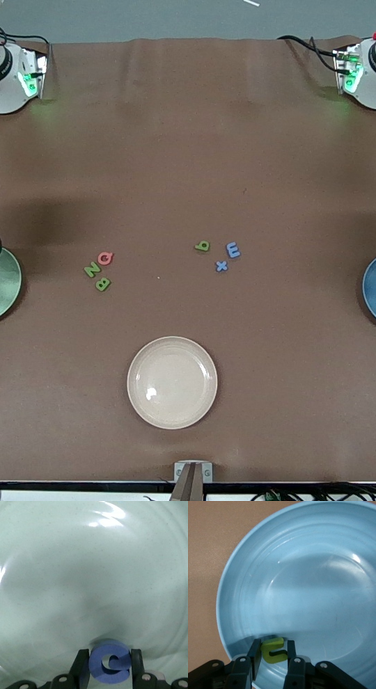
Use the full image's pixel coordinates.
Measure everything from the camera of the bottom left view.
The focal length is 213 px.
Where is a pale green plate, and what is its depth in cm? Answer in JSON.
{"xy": [84, 549], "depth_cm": 14.5}
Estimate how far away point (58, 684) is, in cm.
11.2
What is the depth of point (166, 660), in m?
0.164
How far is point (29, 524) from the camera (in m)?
0.139
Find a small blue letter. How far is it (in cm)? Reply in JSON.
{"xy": [110, 662], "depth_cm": 15.2}
